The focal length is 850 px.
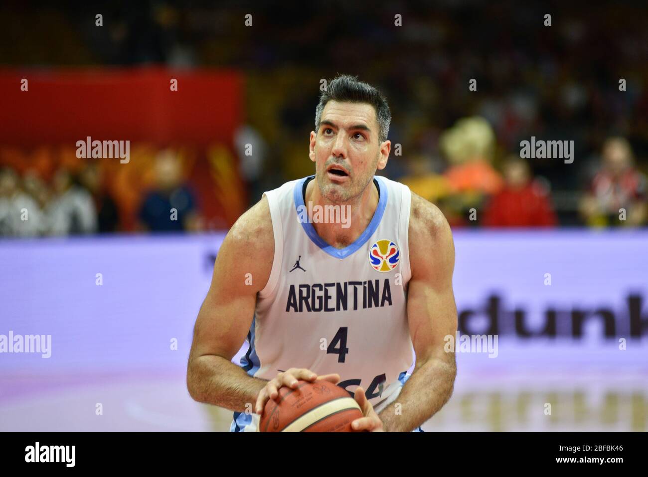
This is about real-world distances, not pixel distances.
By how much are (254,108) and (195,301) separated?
8.23 meters

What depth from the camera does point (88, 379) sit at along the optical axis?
7.75 m

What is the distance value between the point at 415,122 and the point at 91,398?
9.68 m

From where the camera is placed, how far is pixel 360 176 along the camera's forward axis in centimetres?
376

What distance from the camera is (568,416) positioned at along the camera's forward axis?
6.52 m

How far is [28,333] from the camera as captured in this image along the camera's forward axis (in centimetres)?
789

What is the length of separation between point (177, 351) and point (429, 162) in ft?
20.1

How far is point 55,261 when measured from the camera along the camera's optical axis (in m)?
8.12

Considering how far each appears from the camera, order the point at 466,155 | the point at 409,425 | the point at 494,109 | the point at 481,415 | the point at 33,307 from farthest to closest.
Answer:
the point at 494,109, the point at 466,155, the point at 33,307, the point at 481,415, the point at 409,425

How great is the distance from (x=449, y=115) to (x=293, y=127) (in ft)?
9.35

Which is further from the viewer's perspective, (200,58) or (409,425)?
(200,58)

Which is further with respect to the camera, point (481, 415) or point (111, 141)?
point (111, 141)

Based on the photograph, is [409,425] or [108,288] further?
[108,288]

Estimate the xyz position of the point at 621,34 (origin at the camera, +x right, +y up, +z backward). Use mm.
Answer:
(5698, 3910, -16203)

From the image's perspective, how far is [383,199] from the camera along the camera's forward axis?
400 centimetres

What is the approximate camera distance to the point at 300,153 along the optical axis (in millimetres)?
15367

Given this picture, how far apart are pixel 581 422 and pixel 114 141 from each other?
6934 millimetres

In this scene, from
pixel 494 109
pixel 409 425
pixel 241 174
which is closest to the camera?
pixel 409 425

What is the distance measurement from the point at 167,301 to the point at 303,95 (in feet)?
27.0

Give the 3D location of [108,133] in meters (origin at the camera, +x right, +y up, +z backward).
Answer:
(-2.75, 1.34, -10.79)

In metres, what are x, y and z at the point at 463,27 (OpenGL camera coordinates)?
(2.70, 4.08, -16.36)

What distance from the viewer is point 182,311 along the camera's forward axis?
26.7 ft

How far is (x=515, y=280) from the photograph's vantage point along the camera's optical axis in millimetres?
8258
